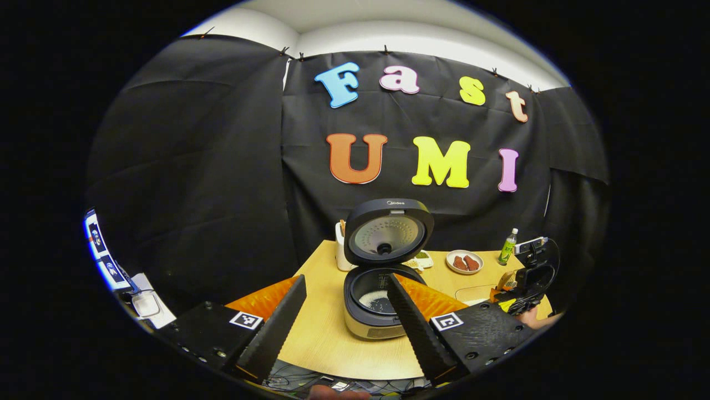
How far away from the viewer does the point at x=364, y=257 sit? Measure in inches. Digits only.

18.5

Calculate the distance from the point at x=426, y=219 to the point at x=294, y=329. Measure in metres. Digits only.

0.480

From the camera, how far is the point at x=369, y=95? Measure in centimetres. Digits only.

80.0

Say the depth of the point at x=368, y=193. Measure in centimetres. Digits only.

92.6

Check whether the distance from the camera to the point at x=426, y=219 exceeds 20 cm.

yes

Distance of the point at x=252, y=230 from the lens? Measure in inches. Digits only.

30.5

